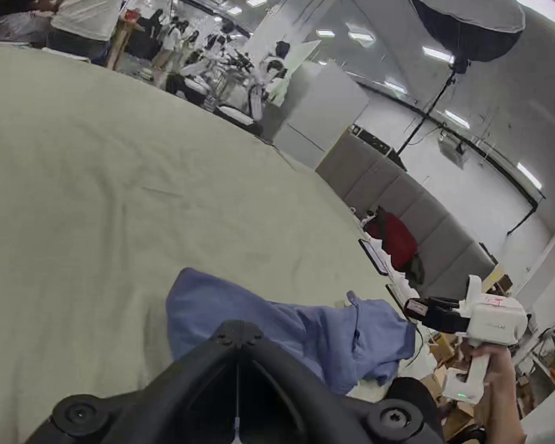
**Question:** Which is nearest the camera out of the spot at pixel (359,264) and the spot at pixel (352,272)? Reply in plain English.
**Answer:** Weighing the spot at pixel (359,264) against the spot at pixel (352,272) for camera distance, the nearer is the spot at pixel (352,272).

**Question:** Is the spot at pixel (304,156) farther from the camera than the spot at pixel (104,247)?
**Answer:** Yes.

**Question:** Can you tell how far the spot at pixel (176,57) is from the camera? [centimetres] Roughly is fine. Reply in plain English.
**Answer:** From the look of it, the spot at pixel (176,57) is 438 centimeters from the camera.

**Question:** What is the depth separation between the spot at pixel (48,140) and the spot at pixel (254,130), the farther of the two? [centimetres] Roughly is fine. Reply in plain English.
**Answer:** Taking the spot at pixel (48,140) as the reference, the spot at pixel (254,130) is farther away by 272 centimeters.

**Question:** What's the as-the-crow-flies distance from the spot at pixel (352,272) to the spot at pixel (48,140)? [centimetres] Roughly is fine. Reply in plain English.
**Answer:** The vector from the spot at pixel (352,272) to the spot at pixel (48,140) has a length of 65 centimeters.

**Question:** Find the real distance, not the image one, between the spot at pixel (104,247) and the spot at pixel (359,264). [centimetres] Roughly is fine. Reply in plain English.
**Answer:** Going straight from the spot at pixel (104,247) to the spot at pixel (359,264) covers 61 centimeters.

